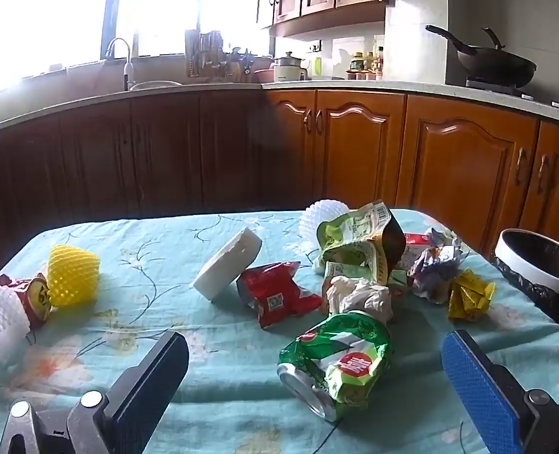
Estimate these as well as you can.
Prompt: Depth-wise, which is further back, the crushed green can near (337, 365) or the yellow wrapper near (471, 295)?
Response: yellow wrapper

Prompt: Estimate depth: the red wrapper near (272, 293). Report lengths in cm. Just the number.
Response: 31.4

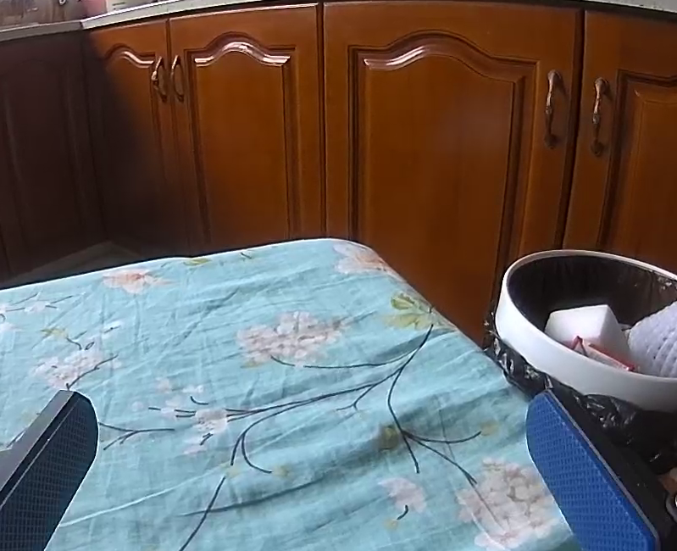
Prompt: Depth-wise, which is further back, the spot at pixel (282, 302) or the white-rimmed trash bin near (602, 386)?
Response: spot at pixel (282, 302)

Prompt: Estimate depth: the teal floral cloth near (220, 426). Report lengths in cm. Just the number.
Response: 29.4

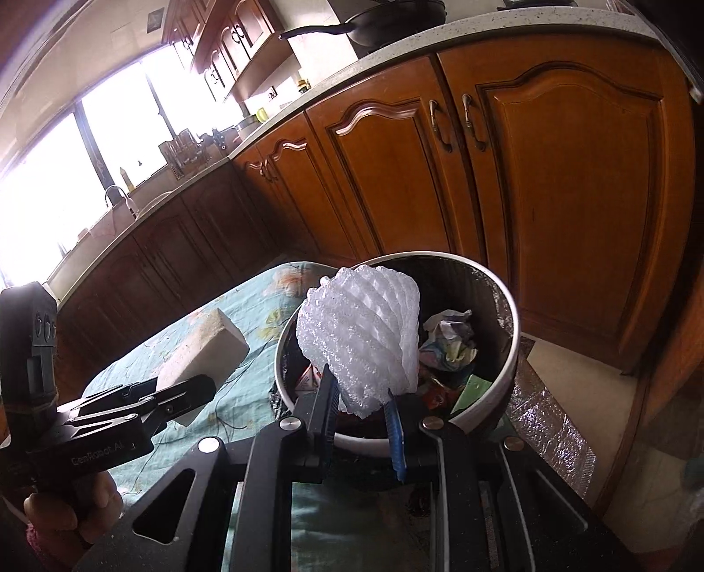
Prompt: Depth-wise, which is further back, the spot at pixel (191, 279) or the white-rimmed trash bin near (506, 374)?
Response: spot at pixel (191, 279)

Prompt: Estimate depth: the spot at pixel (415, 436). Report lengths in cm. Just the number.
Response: 7.6

